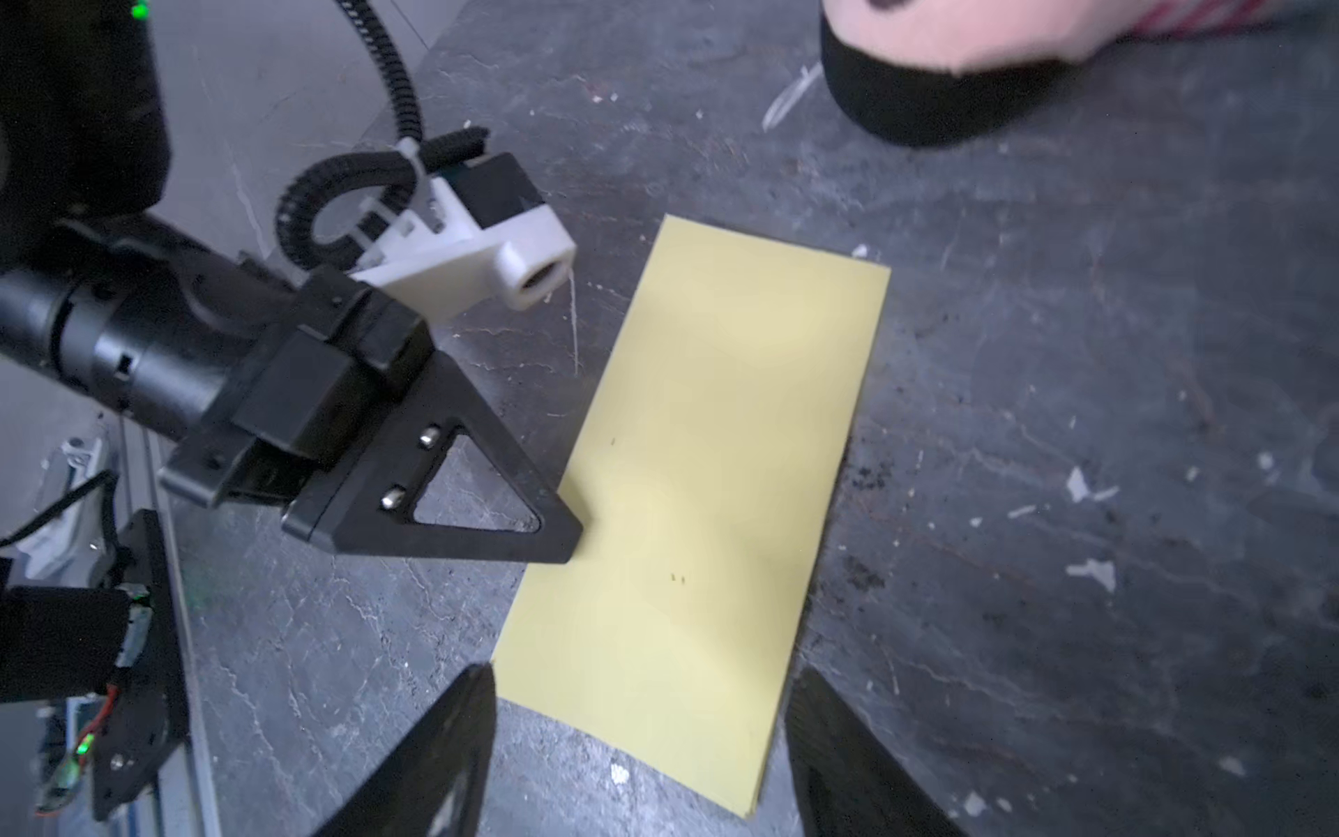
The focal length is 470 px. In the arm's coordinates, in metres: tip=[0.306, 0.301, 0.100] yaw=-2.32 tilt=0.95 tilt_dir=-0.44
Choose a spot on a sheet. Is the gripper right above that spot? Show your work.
Sheet: at (717, 471)
Going straight down, the gripper lands at: (735, 667)
Gap right in the image ≈ -0.001 m
Gap up in the image ≈ 0.067 m
Image right, in the arm's axes = (cos(yaw), sin(yaw)) = (cos(-2.32), sin(-2.32)) = (-0.681, -0.732)
Image up, in the arm's axes = (-sin(yaw), cos(yaw)) = (0.732, -0.681)
Move = gap right · image right + gap up · image up = -0.001 · (-0.681, -0.732) + 0.067 · (0.732, -0.681) = (0.050, -0.045) m
Target = tip + move = (0.306, 0.301) + (0.050, -0.045) = (0.356, 0.256) m
Distance to move = √(0.050² + (-0.045)²) = 0.067 m
Lined up (within 0.02 m)? 0.067 ≥ 0.02, so no
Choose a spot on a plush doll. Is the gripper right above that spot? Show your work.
Plush doll: at (942, 58)
Going straight down, the gripper lands at: (735, 667)
Gap right in the image ≈ 0.097 m
Gap up in the image ≈ 0.166 m
Image right, in the arm's axes = (cos(yaw), sin(yaw)) = (cos(-2.32), sin(-2.32)) = (-0.681, -0.732)
Image up, in the arm's axes = (-sin(yaw), cos(yaw)) = (0.732, -0.681)
Move = gap right · image right + gap up · image up = 0.097 · (-0.681, -0.732) + 0.166 · (0.732, -0.681) = (0.055, -0.184) m
Target = tip + move = (0.306, 0.301) + (0.055, -0.184) = (0.361, 0.117) m
Distance to move = √(0.055² + (-0.184)²) = 0.192 m
Lined up (within 0.02 m)? 0.192 ≥ 0.02, so no
